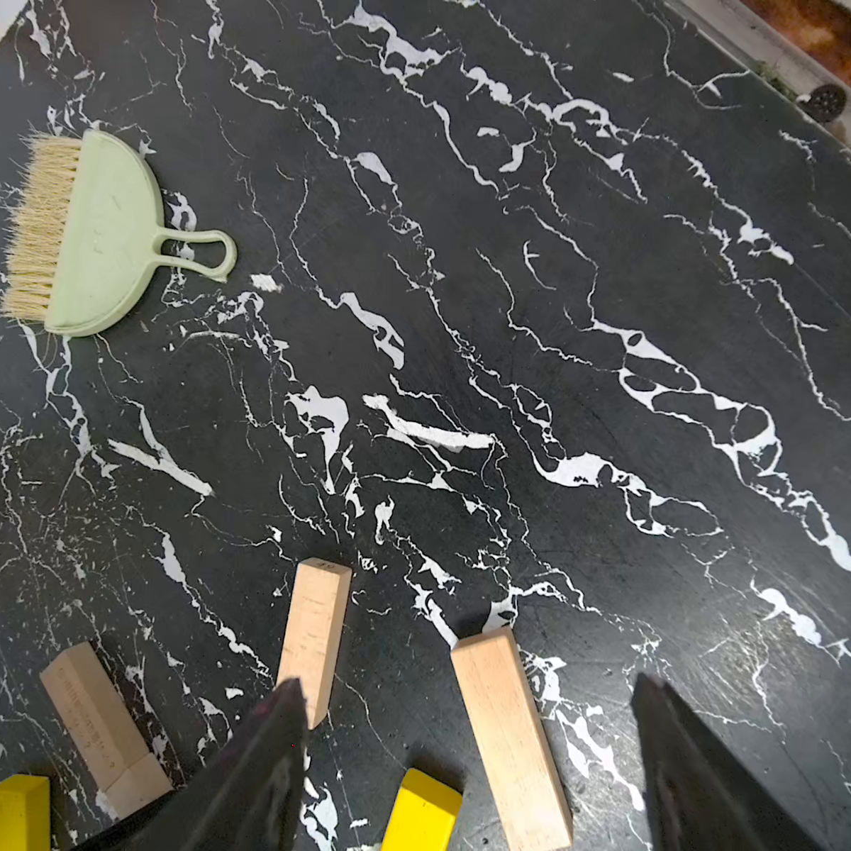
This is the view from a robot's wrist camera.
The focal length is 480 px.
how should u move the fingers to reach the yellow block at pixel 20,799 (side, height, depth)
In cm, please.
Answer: 27.0 to the left / 21.9 down / 9.6 forward
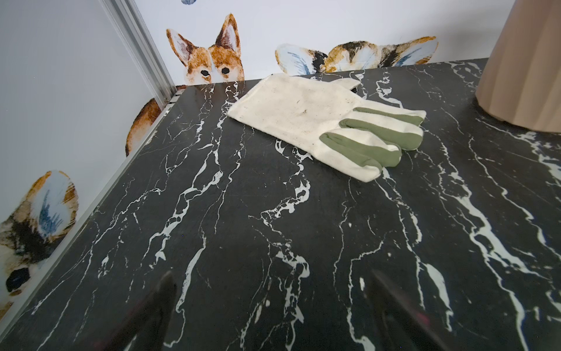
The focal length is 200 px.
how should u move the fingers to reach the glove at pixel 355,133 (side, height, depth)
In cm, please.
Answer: 9.9 to the right / 1.8 up / 17.4 forward
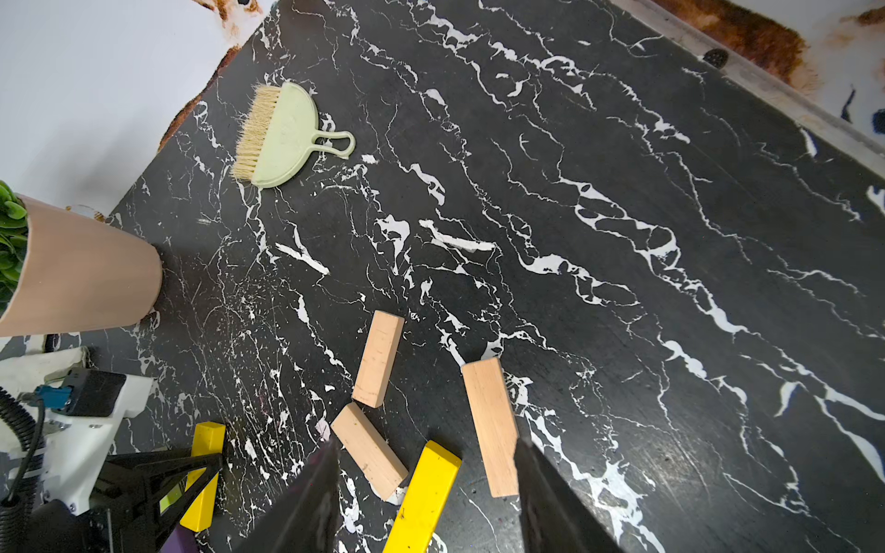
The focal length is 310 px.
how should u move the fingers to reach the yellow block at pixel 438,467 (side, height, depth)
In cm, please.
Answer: 0.5 to the right / 14.0 down / 9.1 forward
